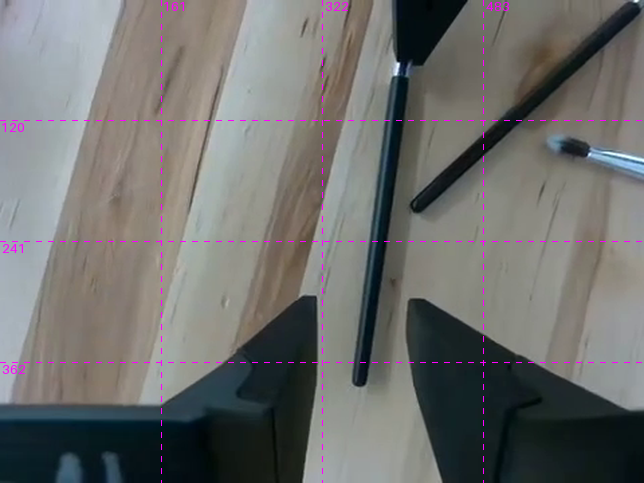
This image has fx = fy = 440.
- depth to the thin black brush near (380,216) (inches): 5.8
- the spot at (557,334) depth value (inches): 5.8
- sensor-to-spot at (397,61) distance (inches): 5.6
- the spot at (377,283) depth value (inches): 5.8
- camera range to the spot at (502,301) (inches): 5.8
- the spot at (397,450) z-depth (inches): 5.7
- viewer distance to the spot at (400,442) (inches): 5.7
